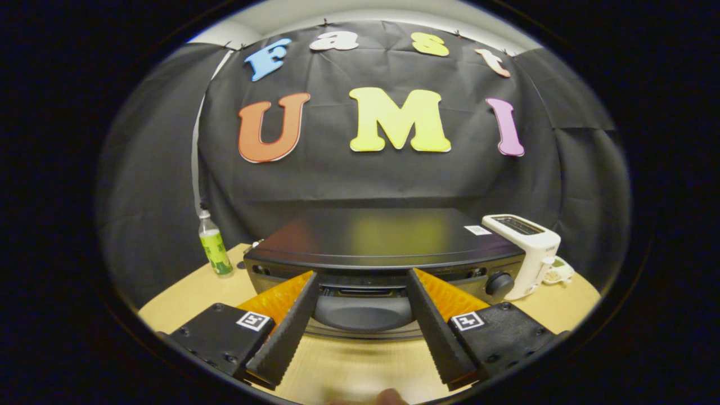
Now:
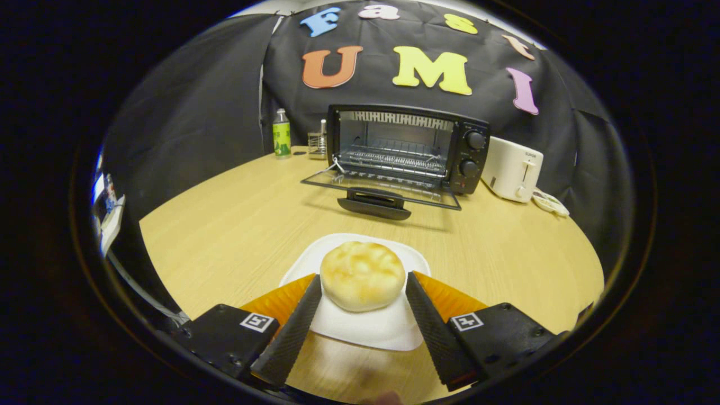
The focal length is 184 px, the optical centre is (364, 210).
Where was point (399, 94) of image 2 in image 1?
[360, 166]
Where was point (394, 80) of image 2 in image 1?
[352, 144]
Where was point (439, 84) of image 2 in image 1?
[410, 143]
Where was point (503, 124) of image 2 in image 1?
[489, 182]
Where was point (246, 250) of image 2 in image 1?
out of view
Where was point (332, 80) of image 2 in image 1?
[273, 149]
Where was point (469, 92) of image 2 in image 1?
[447, 147]
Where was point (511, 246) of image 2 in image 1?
out of view
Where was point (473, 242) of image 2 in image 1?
out of view
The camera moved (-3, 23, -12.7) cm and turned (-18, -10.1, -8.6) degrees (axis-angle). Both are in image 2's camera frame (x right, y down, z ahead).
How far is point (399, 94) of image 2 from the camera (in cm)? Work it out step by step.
Same point in image 1: (360, 166)
Lens distortion: too large to triangulate
Estimated depth ≈ 60.4 cm
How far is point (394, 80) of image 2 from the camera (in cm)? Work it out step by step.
Same point in image 1: (352, 144)
Lens distortion: too large to triangulate
Estimated depth ≈ 57.5 cm
